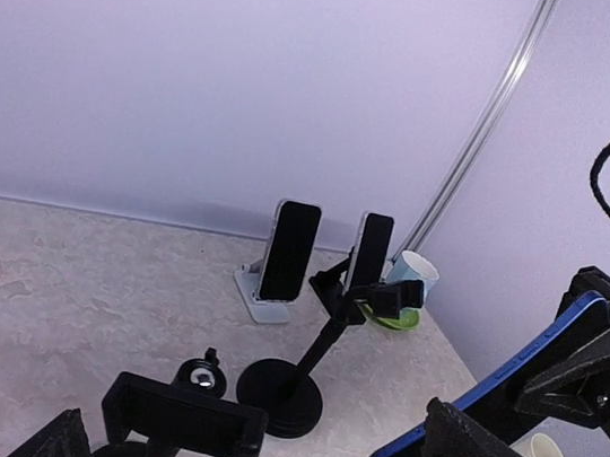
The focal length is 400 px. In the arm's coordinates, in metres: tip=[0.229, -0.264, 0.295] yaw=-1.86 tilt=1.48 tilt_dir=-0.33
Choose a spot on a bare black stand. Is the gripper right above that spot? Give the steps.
Bare black stand: at (279, 387)
Where the gripper would land: below the picture
Gap right in the picture: about 0.151 m
Gap up in the picture: about 0.243 m
Picture right, in the arm's axes = (cos(yaw), sin(yaw)) = (cos(-1.86), sin(-1.86)) = (-0.285, -0.958)
Picture up, in the arm's axes = (-sin(yaw), cos(yaw)) = (0.958, -0.285)
Move = gap right * picture right + gap up * picture up = 0.151 * (-0.285, -0.958) + 0.243 * (0.958, -0.285) = (0.190, -0.214) m
Target = tip + move = (0.229, -0.264) + (0.190, -0.214) = (0.419, -0.478) m
Length of the move = sqrt(0.190^2 + (-0.214)^2) = 0.286 m
Lined up (within 0.02 m)? 0.286 >= 0.02, so no
